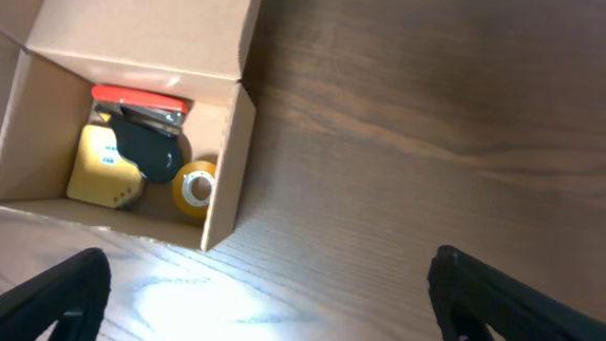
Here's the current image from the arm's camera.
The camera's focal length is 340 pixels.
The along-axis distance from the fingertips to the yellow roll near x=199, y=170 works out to 23.2 cm.
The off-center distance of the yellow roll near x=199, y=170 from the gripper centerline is 6.8 cm to the left.
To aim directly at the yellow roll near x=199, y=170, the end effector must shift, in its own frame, down.
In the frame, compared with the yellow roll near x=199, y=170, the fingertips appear lower.
